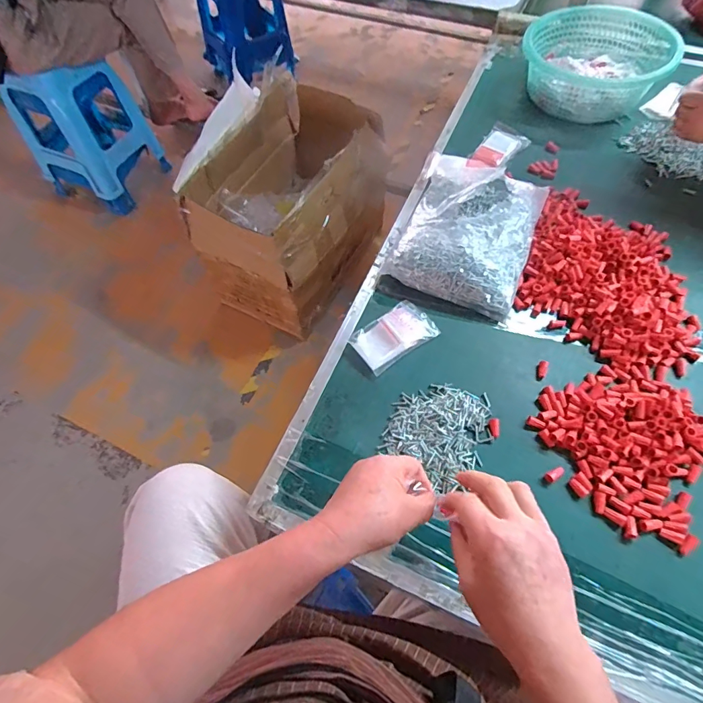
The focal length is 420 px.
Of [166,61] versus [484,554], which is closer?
[484,554]

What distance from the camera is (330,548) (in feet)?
1.080

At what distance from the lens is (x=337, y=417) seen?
1.849ft

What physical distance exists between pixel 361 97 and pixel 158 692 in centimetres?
227.3

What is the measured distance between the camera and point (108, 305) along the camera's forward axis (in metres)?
1.498

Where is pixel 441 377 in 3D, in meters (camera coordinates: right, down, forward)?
(0.123, 0.035, 0.577)

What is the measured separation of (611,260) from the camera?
2.119ft

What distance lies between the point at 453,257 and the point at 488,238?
0.065 metres

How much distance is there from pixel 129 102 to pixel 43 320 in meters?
0.936

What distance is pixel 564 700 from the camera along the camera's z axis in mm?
274

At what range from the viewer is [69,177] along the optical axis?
181.3cm

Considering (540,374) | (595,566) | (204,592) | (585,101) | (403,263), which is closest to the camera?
(204,592)

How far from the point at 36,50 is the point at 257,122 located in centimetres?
72.5

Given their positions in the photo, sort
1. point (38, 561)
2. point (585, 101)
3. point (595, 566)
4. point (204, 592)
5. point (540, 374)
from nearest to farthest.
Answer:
point (204, 592) → point (595, 566) → point (540, 374) → point (585, 101) → point (38, 561)

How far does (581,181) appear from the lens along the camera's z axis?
76.7cm

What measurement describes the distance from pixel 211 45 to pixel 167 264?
1.449m

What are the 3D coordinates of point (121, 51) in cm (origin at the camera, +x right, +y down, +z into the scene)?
(-84.9, -111.0, 156.3)

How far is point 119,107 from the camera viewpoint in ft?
5.424

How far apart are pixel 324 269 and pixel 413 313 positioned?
0.793 meters

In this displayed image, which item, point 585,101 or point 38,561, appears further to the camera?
point 38,561

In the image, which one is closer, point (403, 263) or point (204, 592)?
point (204, 592)

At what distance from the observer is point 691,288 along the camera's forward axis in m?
0.651

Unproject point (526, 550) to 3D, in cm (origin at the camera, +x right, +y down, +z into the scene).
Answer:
(13.0, 14.8, 31.4)
